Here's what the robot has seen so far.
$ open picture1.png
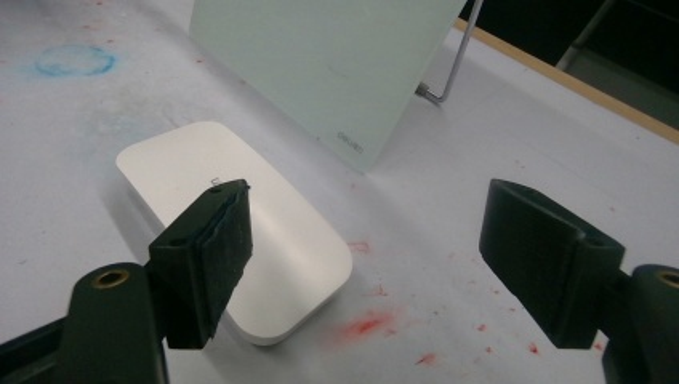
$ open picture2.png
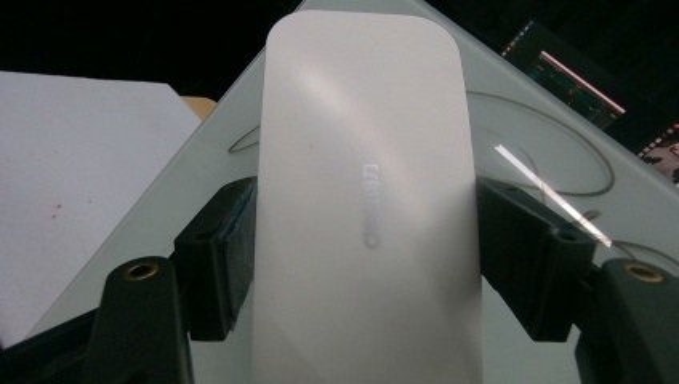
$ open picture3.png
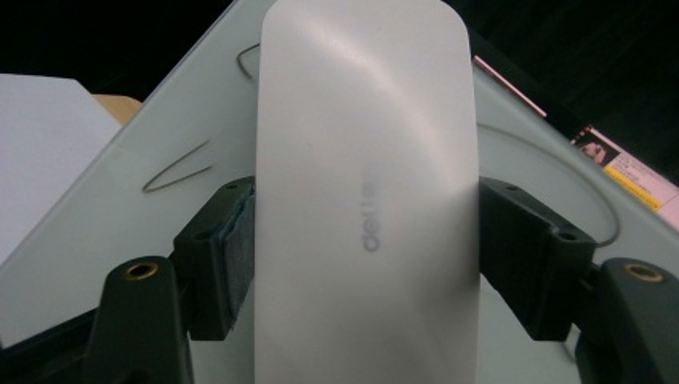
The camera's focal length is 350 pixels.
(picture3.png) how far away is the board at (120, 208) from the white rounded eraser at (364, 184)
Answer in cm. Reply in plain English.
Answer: Approximately 10.2cm.
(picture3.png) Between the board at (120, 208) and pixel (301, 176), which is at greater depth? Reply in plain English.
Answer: Farther: the board at (120, 208)
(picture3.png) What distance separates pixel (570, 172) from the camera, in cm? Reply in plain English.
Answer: It's roughly 11.7cm from the lens.
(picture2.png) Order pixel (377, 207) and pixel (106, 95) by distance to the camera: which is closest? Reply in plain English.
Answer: I'd say pixel (377, 207).
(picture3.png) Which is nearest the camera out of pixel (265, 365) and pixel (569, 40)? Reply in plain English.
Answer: Closer: pixel (265, 365)
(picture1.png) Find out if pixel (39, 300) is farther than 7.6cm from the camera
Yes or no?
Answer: yes
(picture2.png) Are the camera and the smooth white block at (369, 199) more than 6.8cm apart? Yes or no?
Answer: yes
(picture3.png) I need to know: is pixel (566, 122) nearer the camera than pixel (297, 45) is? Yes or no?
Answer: no
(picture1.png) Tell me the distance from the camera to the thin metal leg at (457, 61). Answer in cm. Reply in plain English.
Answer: About 27.5cm from the camera.
